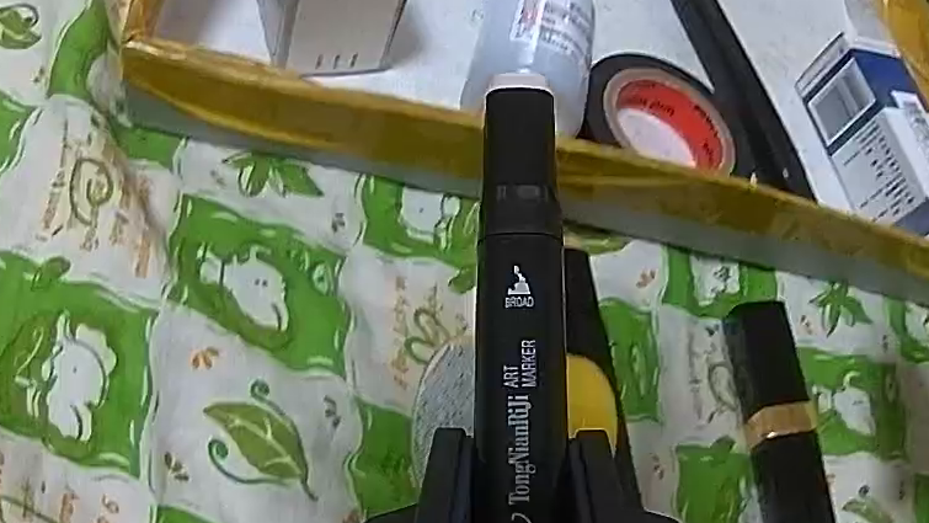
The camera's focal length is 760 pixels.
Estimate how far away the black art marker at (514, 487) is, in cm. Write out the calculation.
Physical span ≈ 1.3 cm
Endpoints: (473, 487), (563, 487)
Span in pixels = 563 - 473 = 90 px
Depth = focal length × physical span / span in pixels = 760 × 1.3 / 90 = 11.0 cm
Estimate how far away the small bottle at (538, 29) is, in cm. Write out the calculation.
Physical span ≈ 3.3 cm
Endpoints: (483, 15), (593, 44)
Span in pixels = √((593 - 483)² + (44 - 15)²) = 114 px
Depth = focal length × physical span / span in pixels = 760 × 3.3 / 114 = 22.0 cm
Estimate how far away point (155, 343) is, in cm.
14.8
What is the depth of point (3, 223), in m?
0.144
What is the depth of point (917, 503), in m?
0.217
